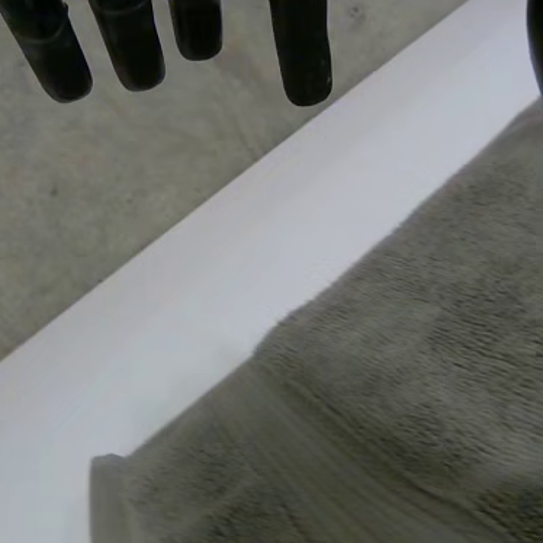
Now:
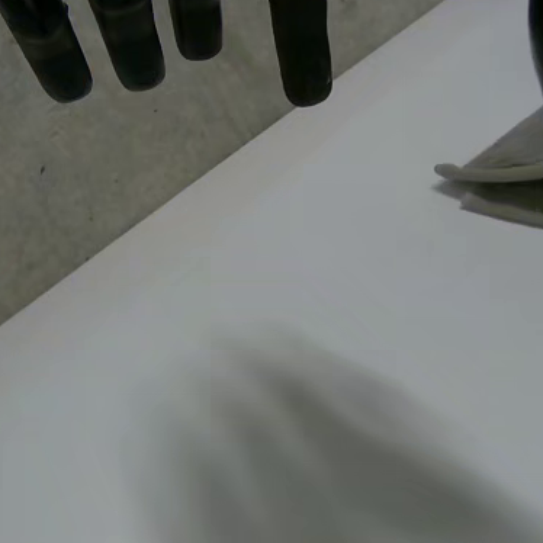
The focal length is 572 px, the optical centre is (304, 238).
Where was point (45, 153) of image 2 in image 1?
[56, 174]
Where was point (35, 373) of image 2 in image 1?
[51, 401]
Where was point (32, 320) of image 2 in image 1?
[46, 344]
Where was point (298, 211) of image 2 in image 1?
[316, 228]
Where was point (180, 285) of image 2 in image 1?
[197, 307]
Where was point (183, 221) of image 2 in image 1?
[197, 240]
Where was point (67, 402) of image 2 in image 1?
[85, 431]
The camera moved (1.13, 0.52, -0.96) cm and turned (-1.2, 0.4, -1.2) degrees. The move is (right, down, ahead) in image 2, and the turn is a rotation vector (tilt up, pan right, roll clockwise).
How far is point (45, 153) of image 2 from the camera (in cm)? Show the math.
In image 1: (56, 174)
Lens distortion: small
Corrected for the turn = (56, 174) rotated by (1.2, -0.4, 1.2) degrees = (52, 156)
Shift in x = 52 - 45 = 7 px, too small to triangulate
Depth ≈ 55.7 cm
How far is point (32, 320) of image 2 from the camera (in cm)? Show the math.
In image 1: (46, 344)
Lens distortion: small
Corrected for the turn = (46, 344) rotated by (1.2, -0.4, 1.2) degrees = (40, 327)
Shift in x = 40 - 32 = 8 px, too small to triangulate
Depth ≈ 53.6 cm
